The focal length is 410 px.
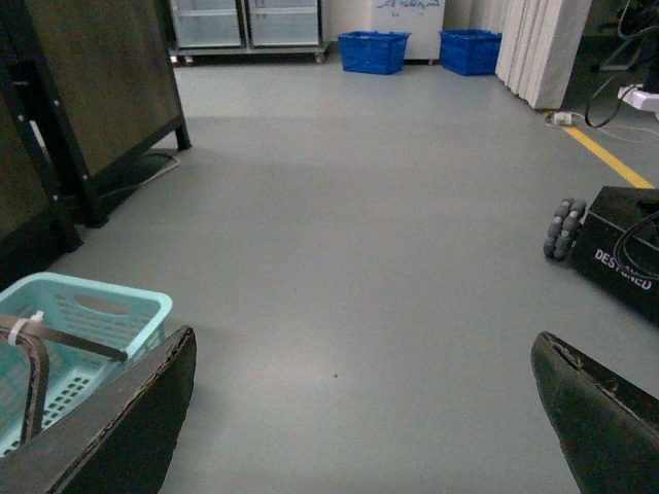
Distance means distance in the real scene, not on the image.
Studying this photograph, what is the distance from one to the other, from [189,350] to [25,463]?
38 millimetres

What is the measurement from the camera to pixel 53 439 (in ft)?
0.212

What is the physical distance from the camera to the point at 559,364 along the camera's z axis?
3.44 inches

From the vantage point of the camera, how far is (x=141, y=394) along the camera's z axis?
7.4 cm

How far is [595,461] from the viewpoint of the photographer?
79 mm

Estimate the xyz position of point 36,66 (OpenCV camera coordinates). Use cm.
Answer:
(-70.9, -45.0, 98.2)

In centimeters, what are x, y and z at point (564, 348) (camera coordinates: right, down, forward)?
(5.2, 2.1, 8.9)

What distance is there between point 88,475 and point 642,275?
3.271 feet

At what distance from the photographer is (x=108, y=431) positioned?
0.066 m

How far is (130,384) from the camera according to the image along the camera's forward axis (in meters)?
0.076

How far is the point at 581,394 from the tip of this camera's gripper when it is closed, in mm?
47

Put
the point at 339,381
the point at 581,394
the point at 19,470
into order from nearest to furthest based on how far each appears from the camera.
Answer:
the point at 19,470
the point at 581,394
the point at 339,381

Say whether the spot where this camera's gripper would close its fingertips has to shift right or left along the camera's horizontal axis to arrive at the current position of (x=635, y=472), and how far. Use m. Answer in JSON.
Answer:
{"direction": "right", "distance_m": 0.045}

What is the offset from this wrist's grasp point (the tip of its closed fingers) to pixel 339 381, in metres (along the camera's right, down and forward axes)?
(0.009, 0.208, 0.629)

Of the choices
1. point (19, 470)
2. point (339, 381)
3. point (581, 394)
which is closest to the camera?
point (19, 470)

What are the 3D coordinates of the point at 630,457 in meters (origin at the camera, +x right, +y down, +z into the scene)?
(0.052, 0.036, 0.071)

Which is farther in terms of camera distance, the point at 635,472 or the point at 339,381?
the point at 339,381

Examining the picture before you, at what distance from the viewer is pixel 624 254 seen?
841mm

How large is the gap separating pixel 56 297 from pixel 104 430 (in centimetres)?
78.6

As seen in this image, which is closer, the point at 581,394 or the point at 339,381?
the point at 581,394

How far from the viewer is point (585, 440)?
0.265 feet

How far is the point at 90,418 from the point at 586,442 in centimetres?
9.3

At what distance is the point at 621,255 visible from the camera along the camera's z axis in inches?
33.45

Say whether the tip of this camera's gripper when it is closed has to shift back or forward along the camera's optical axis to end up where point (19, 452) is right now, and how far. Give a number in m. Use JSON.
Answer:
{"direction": "back", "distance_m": 0.040}
